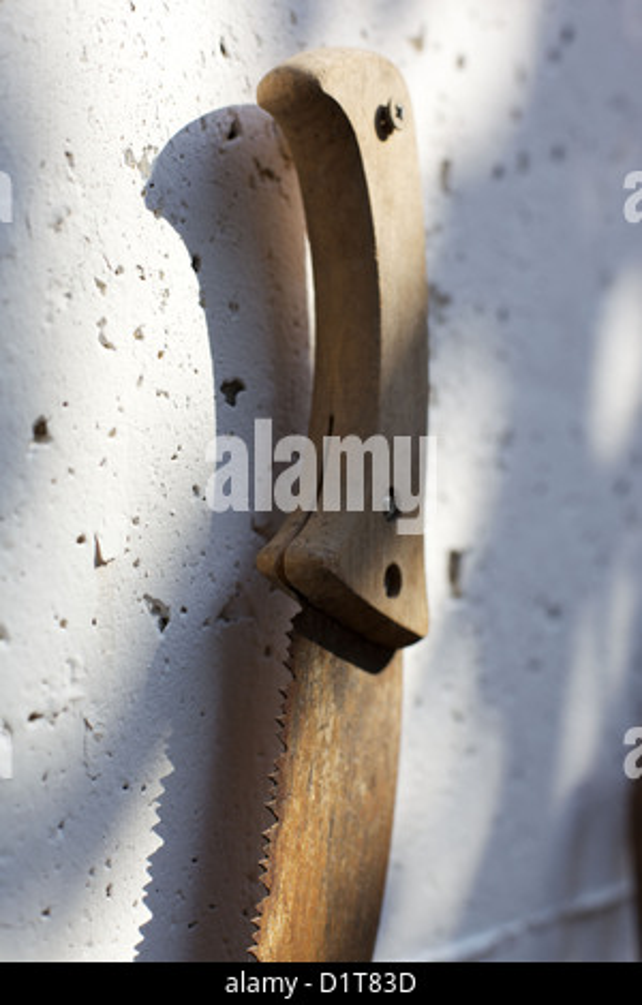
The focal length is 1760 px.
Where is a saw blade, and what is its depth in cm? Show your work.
Location: (328, 809)
Endpoints: (315, 959), (341, 659)
Apparent size = √((341 − 315)² + (959 − 659)²) = 301 px
Actual size ≈ 6.9 cm
Distance = focal length × actual size ÷ apparent size = 1760 × 6.9 ÷ 301 = 40.3 cm
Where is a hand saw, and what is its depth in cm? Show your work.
Location: (347, 544)
Endpoints: (328, 961), (367, 56)
Apparent size = √((367 − 328)² + (961 − 56)²) = 906 px
Actual size ≈ 20.9 cm
Distance = focal length × actual size ÷ apparent size = 1760 × 20.9 ÷ 906 = 40.6 cm
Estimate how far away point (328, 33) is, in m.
0.439
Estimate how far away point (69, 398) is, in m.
0.381
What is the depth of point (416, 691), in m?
0.482
